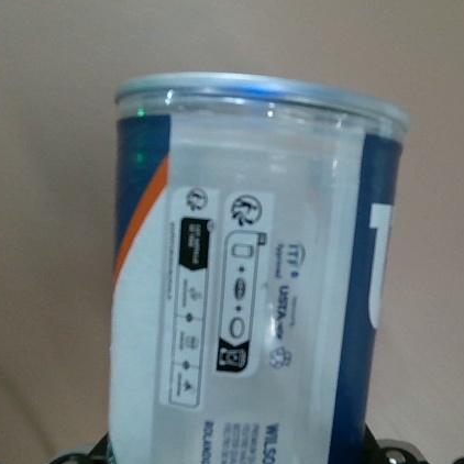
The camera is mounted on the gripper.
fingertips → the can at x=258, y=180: 11 centimetres
